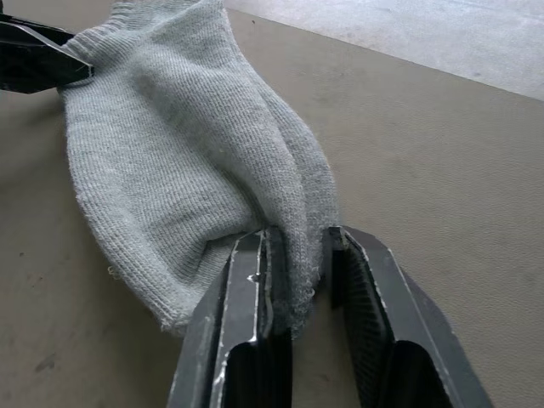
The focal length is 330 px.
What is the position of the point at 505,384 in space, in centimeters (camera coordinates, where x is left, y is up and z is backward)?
(-5.6, -4.3, -7.9)

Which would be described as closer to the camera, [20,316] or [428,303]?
[428,303]

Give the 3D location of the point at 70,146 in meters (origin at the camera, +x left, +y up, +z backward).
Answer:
(0.078, 0.023, -0.127)

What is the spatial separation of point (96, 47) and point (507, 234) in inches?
7.26

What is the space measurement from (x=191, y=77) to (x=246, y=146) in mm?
44

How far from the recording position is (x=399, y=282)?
0.068 m

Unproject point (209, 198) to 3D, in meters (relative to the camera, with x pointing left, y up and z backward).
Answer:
(0.020, 0.002, -0.106)

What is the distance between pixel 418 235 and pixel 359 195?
23 mm

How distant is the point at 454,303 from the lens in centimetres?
9.1

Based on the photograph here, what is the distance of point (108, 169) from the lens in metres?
0.120

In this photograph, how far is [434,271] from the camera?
9.7 centimetres

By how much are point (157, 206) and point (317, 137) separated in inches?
2.60

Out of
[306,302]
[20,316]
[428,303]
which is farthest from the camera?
[20,316]

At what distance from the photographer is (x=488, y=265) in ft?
0.309

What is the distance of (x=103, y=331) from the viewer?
102 millimetres

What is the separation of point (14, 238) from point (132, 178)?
0.065 metres

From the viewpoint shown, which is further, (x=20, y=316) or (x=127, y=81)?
(x=127, y=81)

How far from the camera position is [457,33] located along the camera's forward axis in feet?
0.479

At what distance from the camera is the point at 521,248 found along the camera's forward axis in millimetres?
95

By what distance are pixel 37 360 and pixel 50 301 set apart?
0.019m

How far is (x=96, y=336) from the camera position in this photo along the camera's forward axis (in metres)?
0.102

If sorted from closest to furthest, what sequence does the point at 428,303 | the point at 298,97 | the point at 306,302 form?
the point at 428,303 < the point at 306,302 < the point at 298,97

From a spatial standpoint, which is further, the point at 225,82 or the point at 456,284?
the point at 225,82
